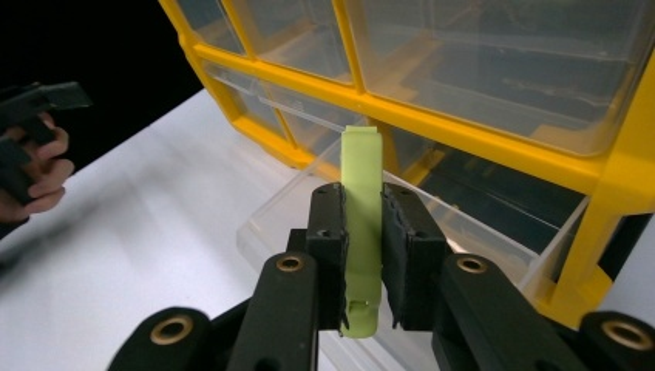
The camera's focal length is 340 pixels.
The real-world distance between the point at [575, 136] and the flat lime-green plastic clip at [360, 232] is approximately 0.09m.
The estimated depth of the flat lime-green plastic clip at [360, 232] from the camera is 0.09m.
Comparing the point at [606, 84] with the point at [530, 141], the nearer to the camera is the point at [606, 84].
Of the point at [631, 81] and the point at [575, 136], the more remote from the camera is the point at [575, 136].
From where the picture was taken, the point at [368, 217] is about 0.09m away.
